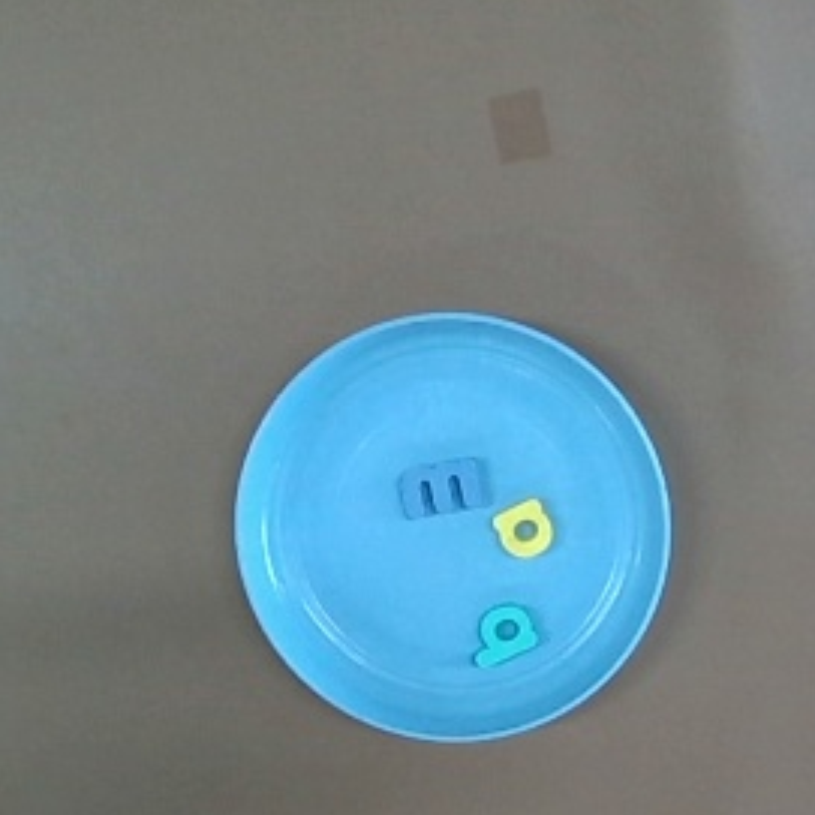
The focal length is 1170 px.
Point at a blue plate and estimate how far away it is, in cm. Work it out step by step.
Pixel: (449, 509)
Edge pixels: (236, 527), (669, 527)
Span in pixels = 669 - 236 = 433 px
True span ≈ 19.8 cm
Depth = focal length · true span / span in pixels = 1170 · 19.8 / 433 = 53.5 cm
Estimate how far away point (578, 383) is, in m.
0.533
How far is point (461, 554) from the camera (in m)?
0.552
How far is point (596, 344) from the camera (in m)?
0.545
